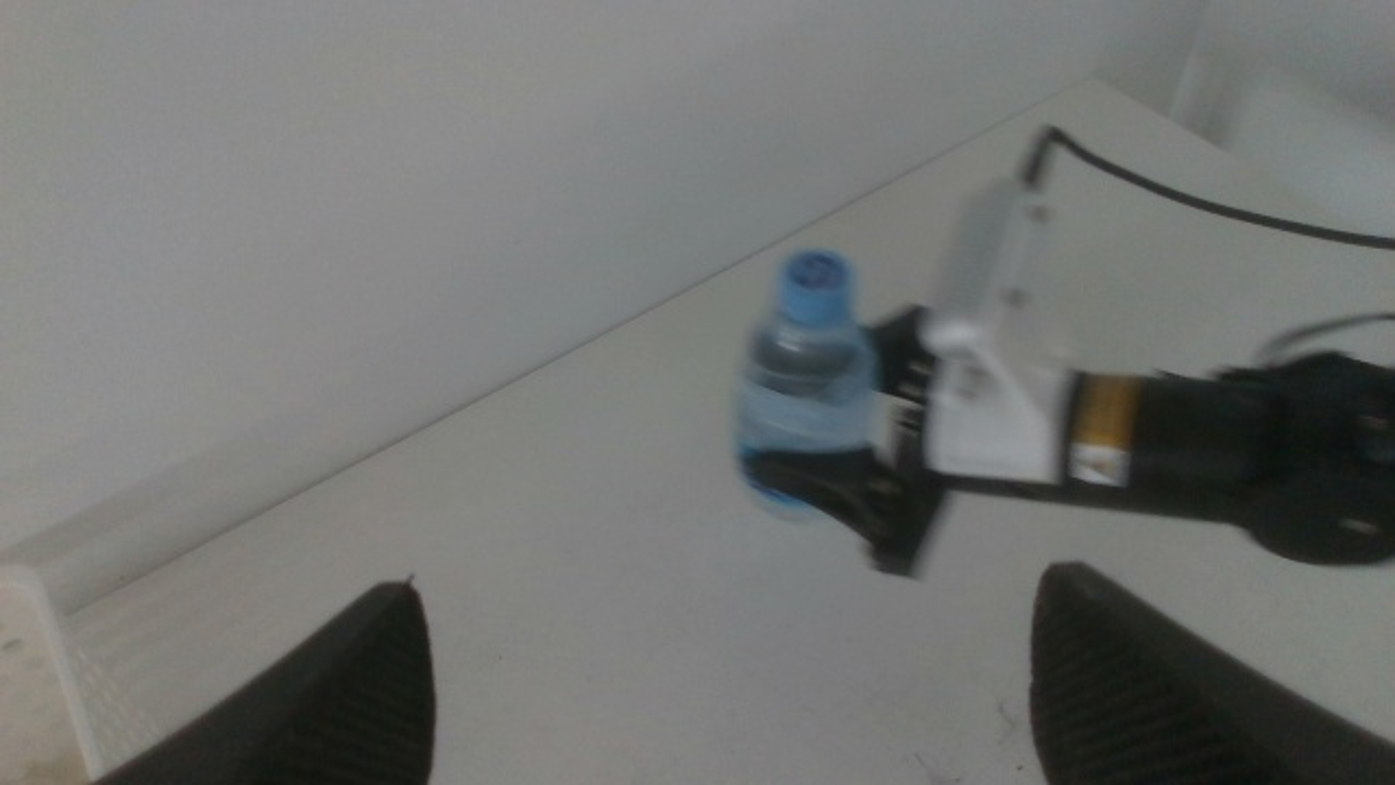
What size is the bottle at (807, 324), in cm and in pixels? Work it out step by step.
Real size ~ 8.6 cm
Endpoints: (807, 251), (807, 450)
Size in pixels = 450 - 251 = 199 px
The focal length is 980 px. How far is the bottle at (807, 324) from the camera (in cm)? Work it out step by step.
Depth = focal length * real size / size in pixels = 980 * 8.6 / 199 = 42.4 cm
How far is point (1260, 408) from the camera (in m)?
0.356
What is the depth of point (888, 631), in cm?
55.0
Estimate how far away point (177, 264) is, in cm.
49.6
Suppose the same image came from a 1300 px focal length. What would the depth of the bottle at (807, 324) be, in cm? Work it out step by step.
Depth = focal length * real size / size in pixels = 1300 * 8.6 / 199 = 56.2 cm
